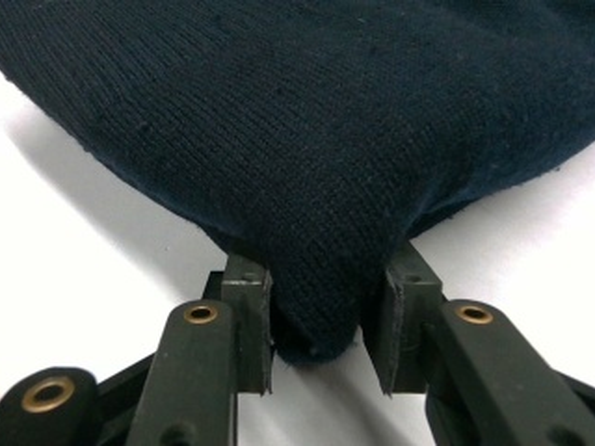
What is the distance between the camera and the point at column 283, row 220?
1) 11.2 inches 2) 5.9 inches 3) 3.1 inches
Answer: 3)
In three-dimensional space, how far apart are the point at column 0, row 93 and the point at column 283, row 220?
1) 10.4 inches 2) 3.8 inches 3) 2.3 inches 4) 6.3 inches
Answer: 4)
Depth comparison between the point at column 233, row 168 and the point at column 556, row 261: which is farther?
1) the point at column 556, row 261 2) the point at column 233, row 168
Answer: 1)
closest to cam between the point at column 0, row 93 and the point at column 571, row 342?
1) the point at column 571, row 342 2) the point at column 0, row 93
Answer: 1)
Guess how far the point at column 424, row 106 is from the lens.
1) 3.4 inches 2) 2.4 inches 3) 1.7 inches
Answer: 1)
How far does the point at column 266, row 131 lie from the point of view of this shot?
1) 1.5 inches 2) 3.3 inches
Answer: 2)
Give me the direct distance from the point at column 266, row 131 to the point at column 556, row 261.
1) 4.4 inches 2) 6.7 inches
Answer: 1)
